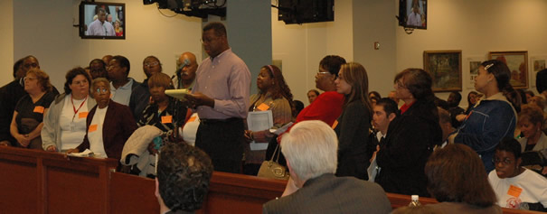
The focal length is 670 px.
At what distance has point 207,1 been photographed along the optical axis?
7.68m

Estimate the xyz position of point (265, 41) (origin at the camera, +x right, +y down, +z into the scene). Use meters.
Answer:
(-0.08, -0.69, 7.02)

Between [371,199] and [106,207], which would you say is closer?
[371,199]

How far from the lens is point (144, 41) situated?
11.2 meters

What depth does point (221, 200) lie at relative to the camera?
4152 millimetres

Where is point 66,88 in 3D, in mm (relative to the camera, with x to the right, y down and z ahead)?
(-1896, -174, 6164)

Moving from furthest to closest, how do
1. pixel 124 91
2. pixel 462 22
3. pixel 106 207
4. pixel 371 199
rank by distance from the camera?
1. pixel 462 22
2. pixel 124 91
3. pixel 106 207
4. pixel 371 199

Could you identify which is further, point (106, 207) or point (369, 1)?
point (369, 1)

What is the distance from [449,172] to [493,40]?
11.9 m

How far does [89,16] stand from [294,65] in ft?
12.4

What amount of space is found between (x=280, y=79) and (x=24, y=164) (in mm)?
2397

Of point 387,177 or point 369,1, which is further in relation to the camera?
point 369,1

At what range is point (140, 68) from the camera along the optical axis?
36.7ft

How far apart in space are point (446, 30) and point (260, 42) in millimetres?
7107

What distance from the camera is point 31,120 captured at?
6.70 metres

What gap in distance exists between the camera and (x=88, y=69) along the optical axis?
314 inches

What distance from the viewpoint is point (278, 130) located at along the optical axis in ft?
16.9

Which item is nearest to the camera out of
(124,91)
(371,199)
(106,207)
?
(371,199)

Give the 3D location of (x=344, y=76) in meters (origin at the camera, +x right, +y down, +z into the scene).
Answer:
(0.47, -0.20, 4.39)

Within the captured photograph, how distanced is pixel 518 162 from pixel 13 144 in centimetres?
519

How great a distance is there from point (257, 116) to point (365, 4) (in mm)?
6040

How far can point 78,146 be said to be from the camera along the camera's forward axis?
232 inches

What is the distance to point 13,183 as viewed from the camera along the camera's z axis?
608 centimetres
